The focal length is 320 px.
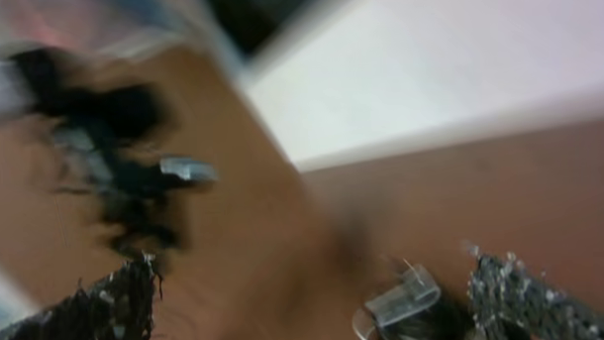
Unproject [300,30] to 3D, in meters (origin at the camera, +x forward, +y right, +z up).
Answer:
(0.808, -0.003, 0.351)

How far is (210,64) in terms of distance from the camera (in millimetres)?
1074

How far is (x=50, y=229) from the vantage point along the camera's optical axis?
0.803 m

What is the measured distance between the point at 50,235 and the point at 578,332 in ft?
3.337

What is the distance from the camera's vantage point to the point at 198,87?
1.044 meters

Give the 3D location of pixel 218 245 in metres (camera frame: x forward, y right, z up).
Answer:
(0.958, -0.249, -0.224)

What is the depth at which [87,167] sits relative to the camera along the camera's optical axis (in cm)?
35.5

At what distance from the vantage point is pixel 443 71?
0.617 meters

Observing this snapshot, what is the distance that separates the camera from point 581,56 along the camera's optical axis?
46.4cm

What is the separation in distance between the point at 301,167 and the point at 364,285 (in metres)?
0.747

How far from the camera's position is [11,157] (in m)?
0.776

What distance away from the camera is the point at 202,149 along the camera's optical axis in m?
1.031

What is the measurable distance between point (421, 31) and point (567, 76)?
0.248 meters

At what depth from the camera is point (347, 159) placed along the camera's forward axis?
37.92 inches

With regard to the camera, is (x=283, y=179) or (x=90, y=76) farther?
(x=283, y=179)

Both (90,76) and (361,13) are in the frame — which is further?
(90,76)

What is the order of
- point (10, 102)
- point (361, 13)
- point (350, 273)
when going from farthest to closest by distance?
point (361, 13) > point (350, 273) > point (10, 102)

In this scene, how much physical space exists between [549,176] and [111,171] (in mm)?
547

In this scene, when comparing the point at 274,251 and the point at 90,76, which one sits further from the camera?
the point at 90,76

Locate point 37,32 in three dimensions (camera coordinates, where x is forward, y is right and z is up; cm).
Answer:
(83.8, -69.2, 35.9)

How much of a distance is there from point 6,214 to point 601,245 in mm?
1092

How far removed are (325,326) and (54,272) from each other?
2.484 feet

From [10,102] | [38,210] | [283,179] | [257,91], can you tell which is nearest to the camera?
[10,102]
